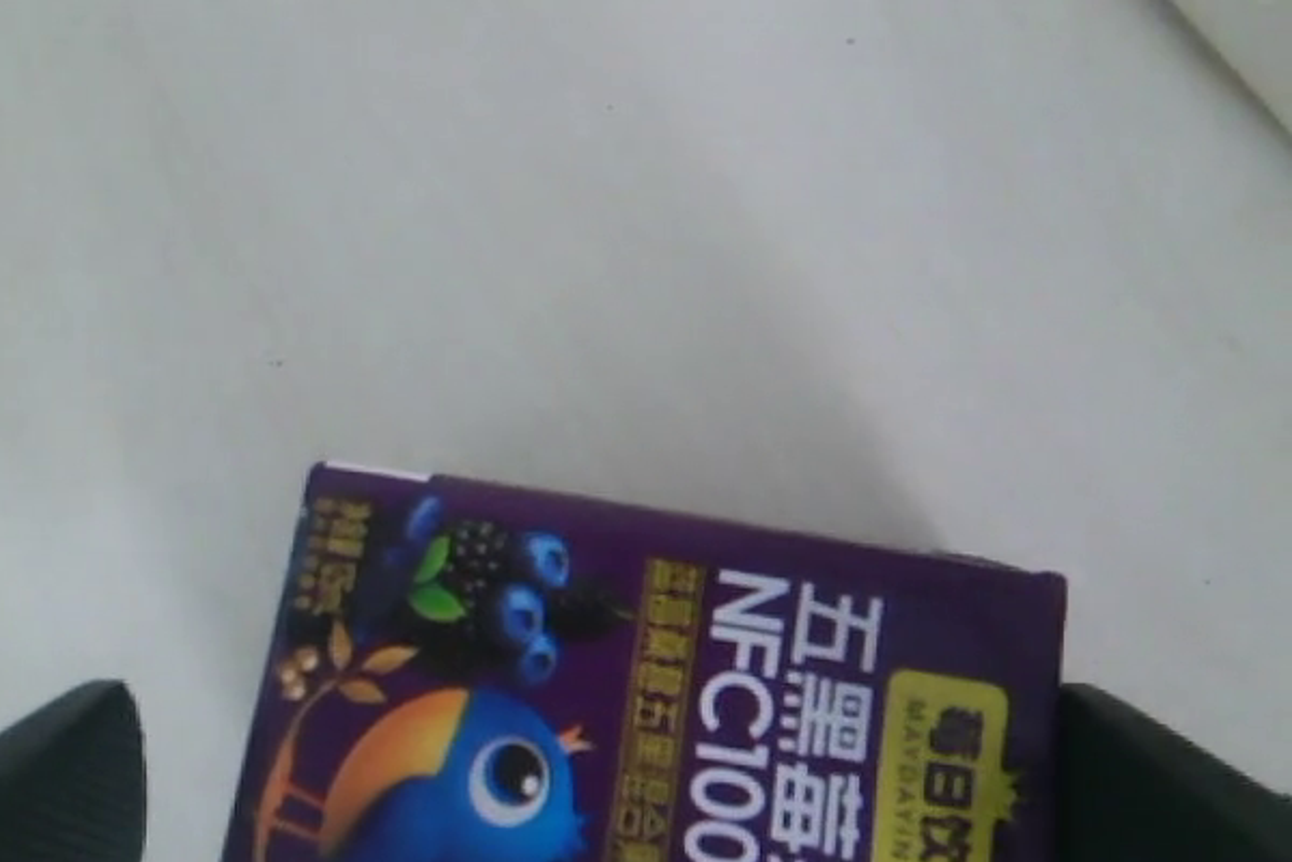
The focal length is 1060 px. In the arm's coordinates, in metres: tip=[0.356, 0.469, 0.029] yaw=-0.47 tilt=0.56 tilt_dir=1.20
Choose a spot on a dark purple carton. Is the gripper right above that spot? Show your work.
Dark purple carton: at (647, 755)
Going straight down, the gripper lands at: (594, 754)
Offset right in the picture ~ 0.005 m
Offset up in the picture ~ 0.000 m
Picture right, in the arm's axes = (cos(yaw), sin(yaw)) = (cos(-0.47), sin(-0.47)) = (0.892, -0.453)
Picture up, in the arm's axes = (-sin(yaw), cos(yaw)) = (0.453, 0.892)
Move = offset right * picture right + offset up * picture up = 0.005 * (0.892, -0.453) + 0.000 * (0.453, 0.892) = (0.004, -0.002) m
Target = tip + move = (0.356, 0.469) + (0.004, -0.002) = (0.360, 0.467) m
Length of the move = sqrt(0.004**2 + (-0.002)**2) = 0.004 m
Lined up (within 0.02 m)? 0.004 < 0.02, so yes
